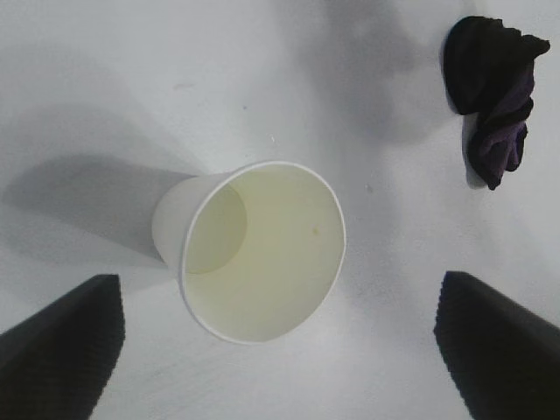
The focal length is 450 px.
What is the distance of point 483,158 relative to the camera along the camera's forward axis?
0.336m

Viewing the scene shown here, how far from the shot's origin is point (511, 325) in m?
0.091

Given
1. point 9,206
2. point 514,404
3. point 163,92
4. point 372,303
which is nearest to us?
point 514,404

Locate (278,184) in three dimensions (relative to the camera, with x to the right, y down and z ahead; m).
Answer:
(-0.003, -0.006, 0.197)

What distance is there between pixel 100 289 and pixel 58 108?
11.6cm

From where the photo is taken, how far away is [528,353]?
8.5cm

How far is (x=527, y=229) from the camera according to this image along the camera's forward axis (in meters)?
0.387

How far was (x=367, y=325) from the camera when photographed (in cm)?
29.9

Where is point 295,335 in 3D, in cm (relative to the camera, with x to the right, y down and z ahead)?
(0.6, 8.1, 26.7)

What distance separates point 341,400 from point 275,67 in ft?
0.687

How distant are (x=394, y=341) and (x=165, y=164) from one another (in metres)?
0.199

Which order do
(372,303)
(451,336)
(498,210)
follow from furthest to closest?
(498,210)
(372,303)
(451,336)

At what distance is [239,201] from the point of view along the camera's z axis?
23.9cm

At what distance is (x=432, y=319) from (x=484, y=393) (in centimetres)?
24.4

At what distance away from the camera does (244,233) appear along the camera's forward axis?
24.3cm

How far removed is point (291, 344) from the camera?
0.873 ft

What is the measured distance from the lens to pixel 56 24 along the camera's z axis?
0.190m

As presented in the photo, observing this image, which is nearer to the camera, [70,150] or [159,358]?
[70,150]

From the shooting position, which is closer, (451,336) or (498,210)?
(451,336)

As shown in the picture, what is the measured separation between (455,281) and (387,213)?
18.9cm

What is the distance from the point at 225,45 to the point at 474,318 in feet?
0.591

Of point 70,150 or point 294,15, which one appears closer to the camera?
point 70,150

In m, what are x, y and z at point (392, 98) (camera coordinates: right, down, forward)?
(0.069, -0.065, 0.295)
